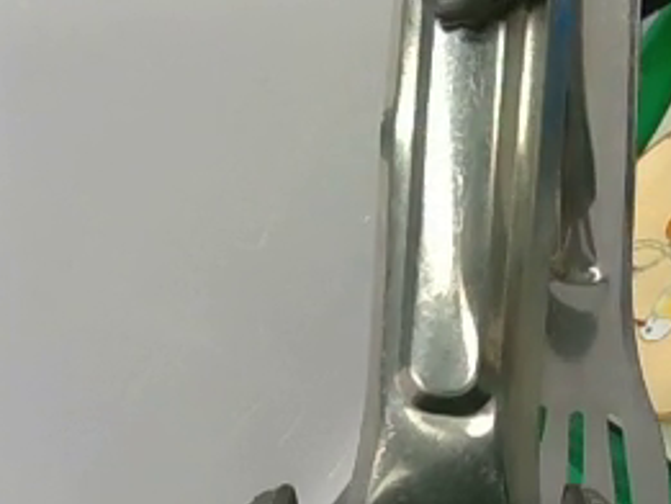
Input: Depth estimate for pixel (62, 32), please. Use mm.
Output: Around 603 millimetres.
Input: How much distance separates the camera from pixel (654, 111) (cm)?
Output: Pixel (654, 111) sits about 63.5 centimetres away.
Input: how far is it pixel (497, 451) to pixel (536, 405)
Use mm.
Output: I'd say 10 millimetres.
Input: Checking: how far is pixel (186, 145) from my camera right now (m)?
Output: 0.643 metres.
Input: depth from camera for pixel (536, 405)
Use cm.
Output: Around 13.3 centimetres.
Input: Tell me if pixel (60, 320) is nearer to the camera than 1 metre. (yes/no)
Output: yes
